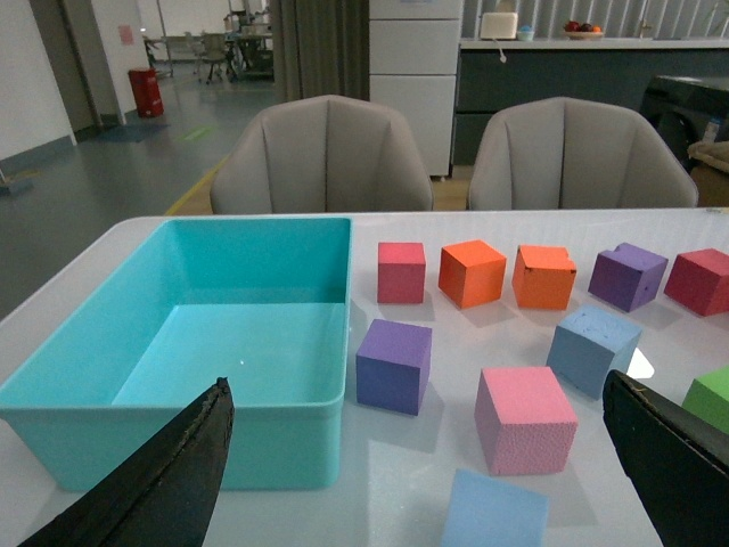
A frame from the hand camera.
Identify the one closer to the camera: the point at (410, 189) or the point at (472, 298).
(1) the point at (472, 298)
(2) the point at (410, 189)
Answer: (1)
whether the point at (215, 405) is farther from the viewer than the point at (68, 440)
(1) No
(2) Yes
Answer: (1)
Depth of the point at (392, 458) from the viewer?
(1) 23.3 cm
(2) 38.5 cm
(3) 14.1 cm
Answer: (2)
Need depth of the point at (275, 522) from the camera.
(1) 63.7 cm
(2) 9.4 cm
(3) 17.8 cm
(4) 33.6 cm
Answer: (4)
Work out how far the point at (392, 458) is from the point at (665, 467).
(1) 32.7 cm
(2) 64.8 cm
Answer: (1)
depth from camera for the point at (665, 467)
(1) 8.1 cm
(2) 3.8 cm
(3) 17.4 cm
(4) 1.7 cm
Answer: (1)
Tell me the distance between the point at (275, 522) and the point at (472, 298).
(1) 19.9 cm
(2) 34.7 cm
(3) 60.6 cm
Answer: (2)
